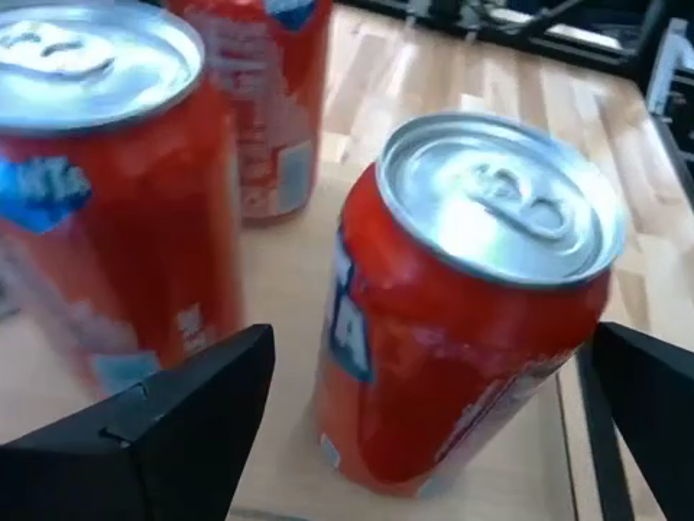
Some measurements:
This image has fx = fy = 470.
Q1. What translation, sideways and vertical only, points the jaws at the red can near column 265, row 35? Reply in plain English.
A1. Needs 57mm to the left and 76mm up to point at the red can near column 265, row 35.

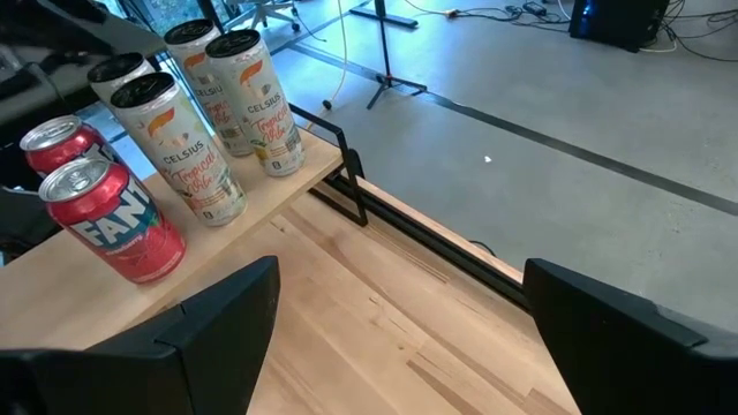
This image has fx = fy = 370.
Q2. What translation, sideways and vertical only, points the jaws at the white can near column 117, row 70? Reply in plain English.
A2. Needs 255mm to the left and 54mm up to point at the white can near column 117, row 70.

